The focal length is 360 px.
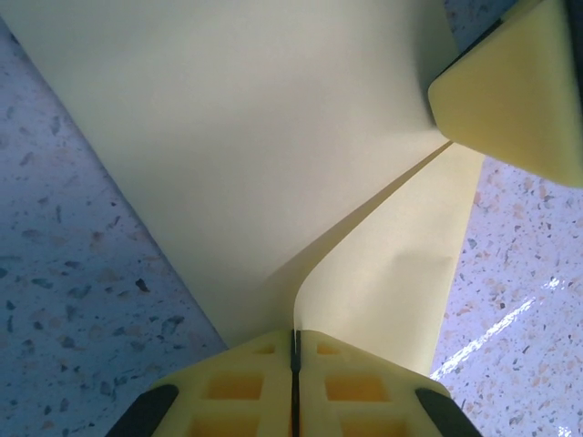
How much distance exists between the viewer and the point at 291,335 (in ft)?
0.277

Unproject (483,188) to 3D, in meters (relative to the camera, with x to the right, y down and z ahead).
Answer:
(0.058, -0.009, 0.107)

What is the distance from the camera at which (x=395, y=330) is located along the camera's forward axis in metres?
0.103

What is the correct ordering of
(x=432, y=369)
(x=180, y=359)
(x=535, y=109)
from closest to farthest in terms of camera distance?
(x=535, y=109) < (x=180, y=359) < (x=432, y=369)

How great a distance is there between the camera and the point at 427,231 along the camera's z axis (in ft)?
0.334

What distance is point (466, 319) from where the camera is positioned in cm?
11.1

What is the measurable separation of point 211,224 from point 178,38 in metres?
0.042

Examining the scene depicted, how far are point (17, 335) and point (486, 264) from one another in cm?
12.7

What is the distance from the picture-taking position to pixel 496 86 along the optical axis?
7.2 centimetres

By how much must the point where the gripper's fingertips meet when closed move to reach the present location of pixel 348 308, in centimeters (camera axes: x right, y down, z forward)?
(1.4, -0.9, 0.5)

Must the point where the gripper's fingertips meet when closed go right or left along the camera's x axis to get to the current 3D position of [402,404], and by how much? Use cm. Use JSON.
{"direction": "right", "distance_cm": 1.7}

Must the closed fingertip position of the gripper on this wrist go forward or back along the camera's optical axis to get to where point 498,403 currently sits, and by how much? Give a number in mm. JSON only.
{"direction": "forward", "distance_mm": 27}

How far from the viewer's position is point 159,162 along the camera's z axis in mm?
80

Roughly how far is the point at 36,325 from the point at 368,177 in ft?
0.282

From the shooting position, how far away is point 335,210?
0.093 meters

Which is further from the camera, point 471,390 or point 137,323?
point 471,390

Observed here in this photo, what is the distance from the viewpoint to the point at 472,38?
99 mm

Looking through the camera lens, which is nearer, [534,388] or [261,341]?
[261,341]

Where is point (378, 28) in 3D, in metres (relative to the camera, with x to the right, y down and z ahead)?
(0.022, -0.049, 0.091)

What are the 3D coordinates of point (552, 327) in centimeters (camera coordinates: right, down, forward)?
(9.2, 3.8, 12.3)

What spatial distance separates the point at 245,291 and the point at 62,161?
5.0cm

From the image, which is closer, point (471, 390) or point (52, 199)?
point (52, 199)

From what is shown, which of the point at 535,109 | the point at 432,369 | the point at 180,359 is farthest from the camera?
the point at 432,369

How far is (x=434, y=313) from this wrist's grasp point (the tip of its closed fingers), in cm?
4.5

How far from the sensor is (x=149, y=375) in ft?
0.281

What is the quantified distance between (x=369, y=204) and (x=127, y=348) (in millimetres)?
70
